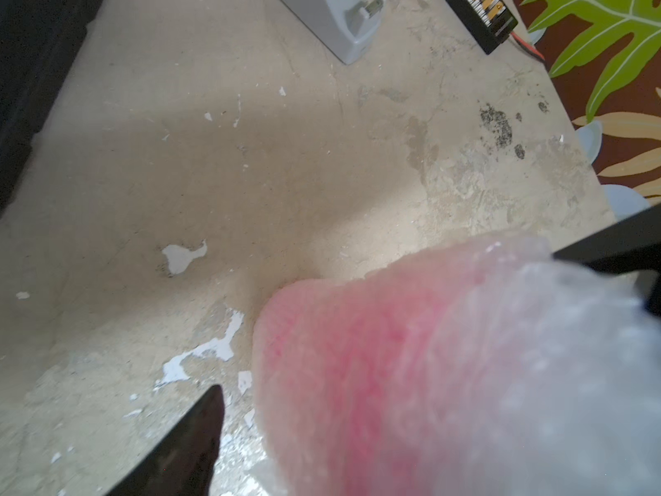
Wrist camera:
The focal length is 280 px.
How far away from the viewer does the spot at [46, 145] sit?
7 inches
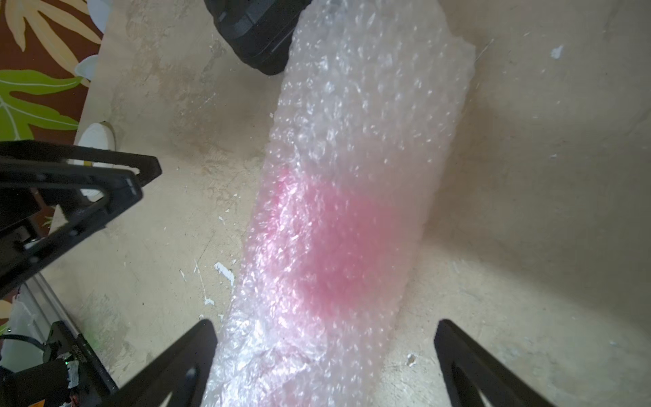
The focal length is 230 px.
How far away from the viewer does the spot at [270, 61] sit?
9 inches
